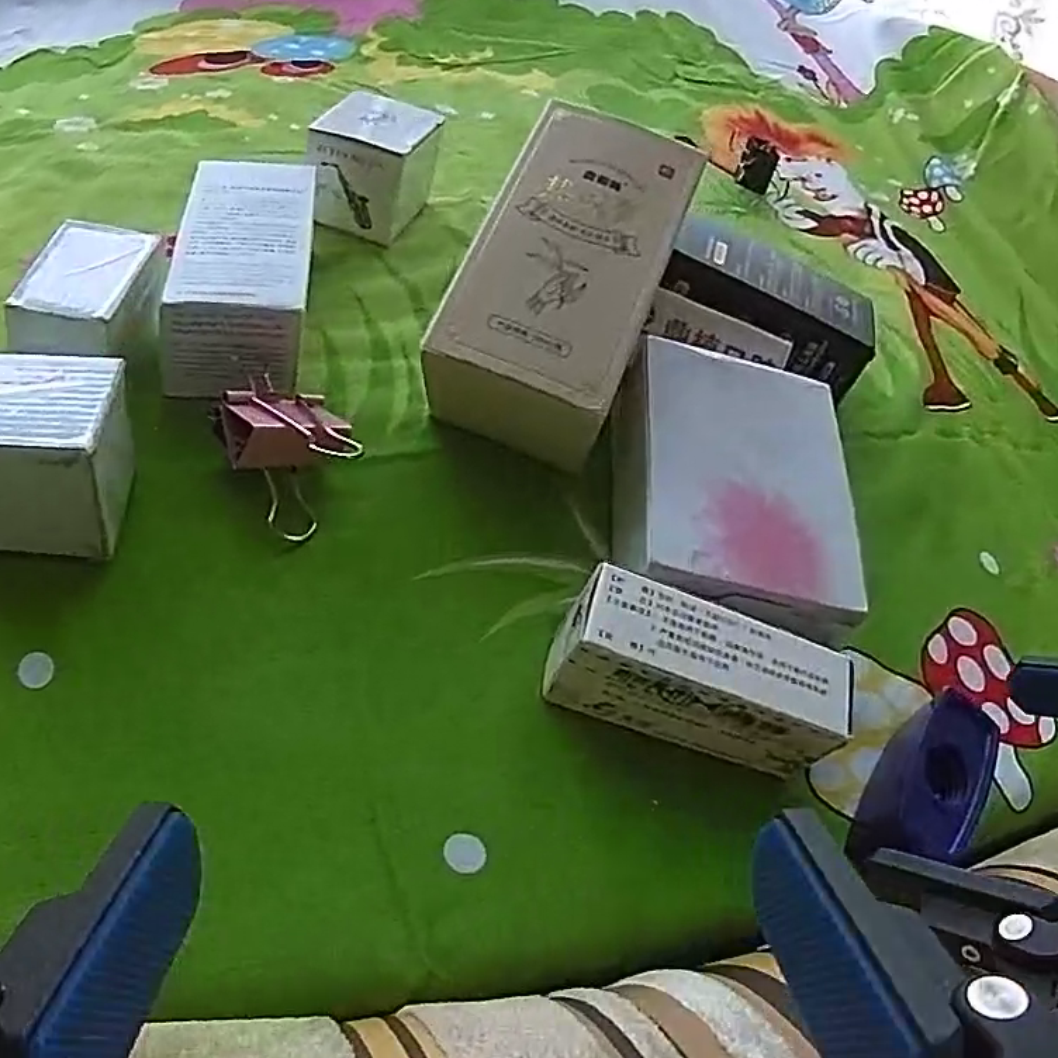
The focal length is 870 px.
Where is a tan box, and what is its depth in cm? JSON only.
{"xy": [529, 341], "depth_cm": 21.8}
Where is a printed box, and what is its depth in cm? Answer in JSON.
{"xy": [646, 659], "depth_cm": 19.4}
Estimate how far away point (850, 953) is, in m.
0.081
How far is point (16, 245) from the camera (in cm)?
27.4
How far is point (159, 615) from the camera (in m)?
0.210
